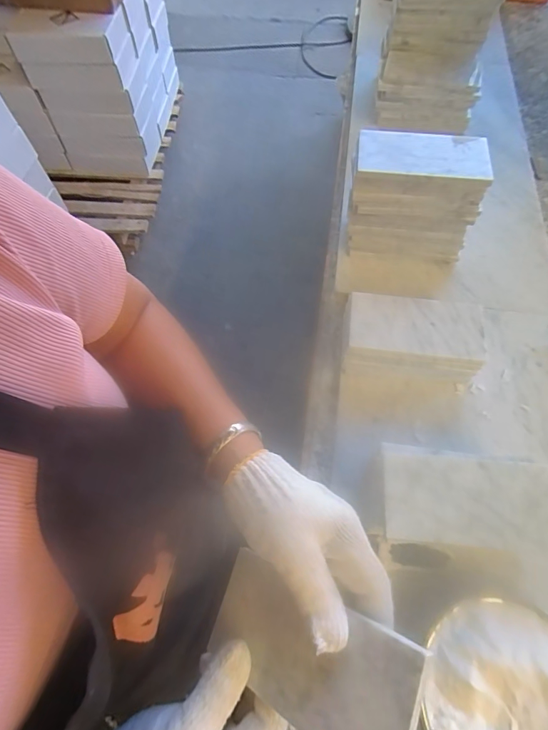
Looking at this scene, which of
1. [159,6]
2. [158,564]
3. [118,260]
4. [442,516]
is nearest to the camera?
[158,564]

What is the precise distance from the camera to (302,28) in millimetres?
1690

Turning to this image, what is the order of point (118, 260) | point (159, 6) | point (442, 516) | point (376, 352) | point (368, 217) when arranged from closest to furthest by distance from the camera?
1. point (118, 260)
2. point (442, 516)
3. point (376, 352)
4. point (368, 217)
5. point (159, 6)

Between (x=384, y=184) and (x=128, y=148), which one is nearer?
(x=384, y=184)

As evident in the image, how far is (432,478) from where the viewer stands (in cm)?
37.1

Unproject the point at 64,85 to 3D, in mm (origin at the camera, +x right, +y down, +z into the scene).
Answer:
(-624, -833, 1218)

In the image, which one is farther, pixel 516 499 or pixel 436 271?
pixel 436 271

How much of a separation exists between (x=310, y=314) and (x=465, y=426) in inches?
38.37

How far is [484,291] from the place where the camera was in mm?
561

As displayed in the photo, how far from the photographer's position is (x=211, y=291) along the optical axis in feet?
4.91

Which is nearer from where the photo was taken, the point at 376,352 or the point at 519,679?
the point at 519,679

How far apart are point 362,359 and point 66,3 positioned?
1.30 meters

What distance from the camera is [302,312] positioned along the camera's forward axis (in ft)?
4.72

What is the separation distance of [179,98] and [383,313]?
1.59m

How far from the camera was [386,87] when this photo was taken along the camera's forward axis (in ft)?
2.10

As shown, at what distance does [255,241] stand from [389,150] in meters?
1.19

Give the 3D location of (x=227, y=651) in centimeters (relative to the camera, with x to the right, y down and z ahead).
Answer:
(-3.2, 19.8, 28.2)

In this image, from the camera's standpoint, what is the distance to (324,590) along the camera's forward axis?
0.829 ft

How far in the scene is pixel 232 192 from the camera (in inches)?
68.05

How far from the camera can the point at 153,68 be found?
136.8 centimetres

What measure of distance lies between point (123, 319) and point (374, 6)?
0.91 meters

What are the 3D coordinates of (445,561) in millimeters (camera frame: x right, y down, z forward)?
(168, 192, 400)

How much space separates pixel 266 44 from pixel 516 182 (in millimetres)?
1568
